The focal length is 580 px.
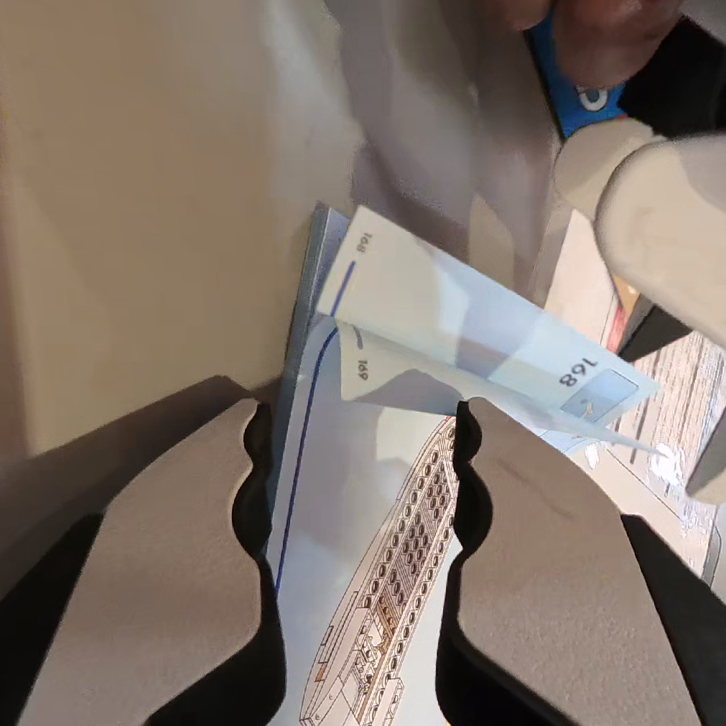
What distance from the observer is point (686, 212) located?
0.340 feet

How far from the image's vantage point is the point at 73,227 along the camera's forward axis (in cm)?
12.1

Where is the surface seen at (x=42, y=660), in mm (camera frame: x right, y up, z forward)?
(-39, -36, 66)

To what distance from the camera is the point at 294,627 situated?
149 mm

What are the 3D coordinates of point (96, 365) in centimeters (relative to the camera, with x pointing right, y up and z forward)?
(-5.5, -0.2, 12.2)

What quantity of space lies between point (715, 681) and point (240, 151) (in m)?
0.141

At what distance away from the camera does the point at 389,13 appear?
18.5cm

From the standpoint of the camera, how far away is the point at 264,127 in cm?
15.3

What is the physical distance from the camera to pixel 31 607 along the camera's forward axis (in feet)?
0.240

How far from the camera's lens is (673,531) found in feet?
1.170

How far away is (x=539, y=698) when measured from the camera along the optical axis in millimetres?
60

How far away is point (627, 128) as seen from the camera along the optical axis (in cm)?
16.9

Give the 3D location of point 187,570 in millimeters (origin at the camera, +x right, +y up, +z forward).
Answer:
(-25, -30, 79)
